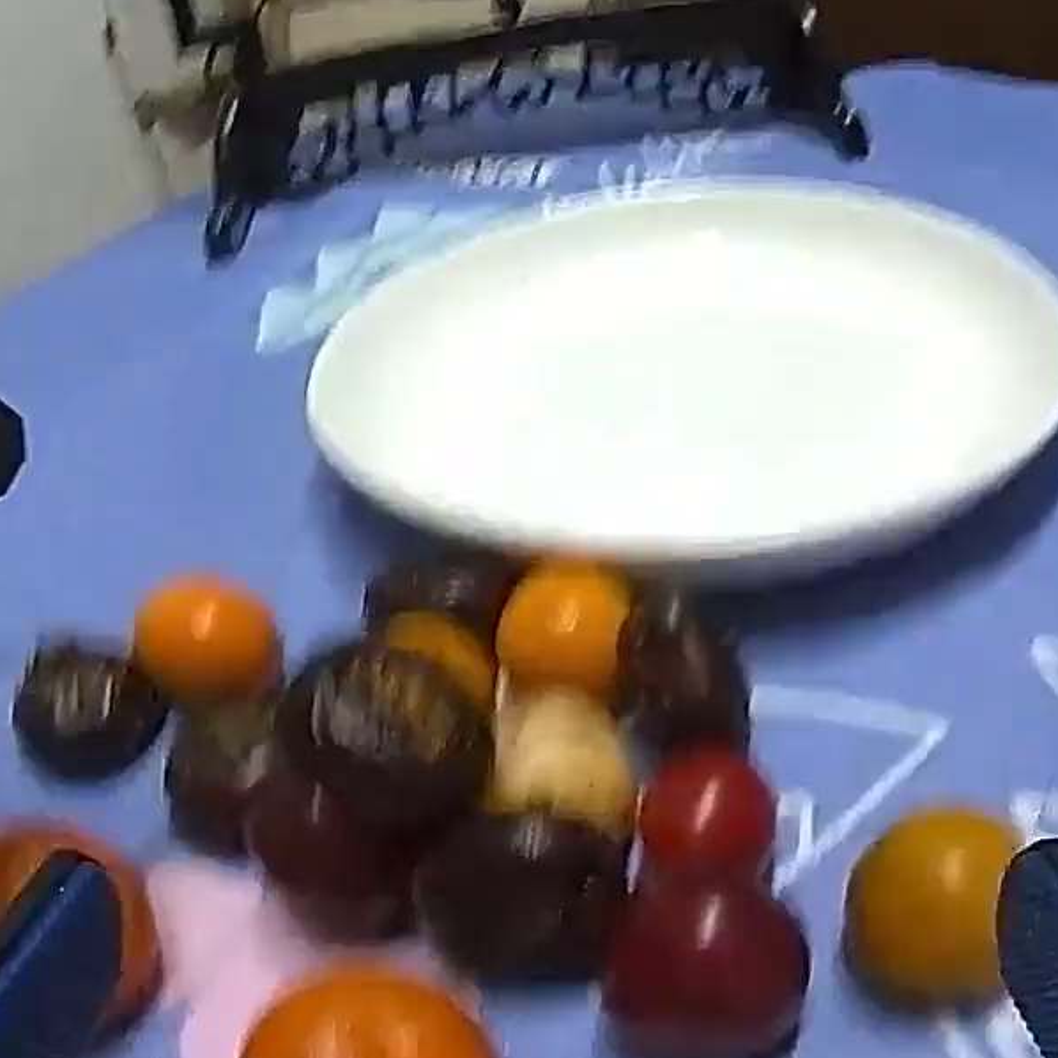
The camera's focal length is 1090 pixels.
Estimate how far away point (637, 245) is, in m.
0.455
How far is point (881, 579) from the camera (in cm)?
29.1
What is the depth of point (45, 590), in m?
0.347
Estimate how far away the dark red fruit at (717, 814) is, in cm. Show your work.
True size ≈ 2.7 cm
Endpoints: (640, 805), (777, 821)
Apparent size = √((777 − 640)² + (821 − 805)²) = 138 px
Depth = focal length × true size / apparent size = 1090 × 2.7 / 138 = 21.3 cm
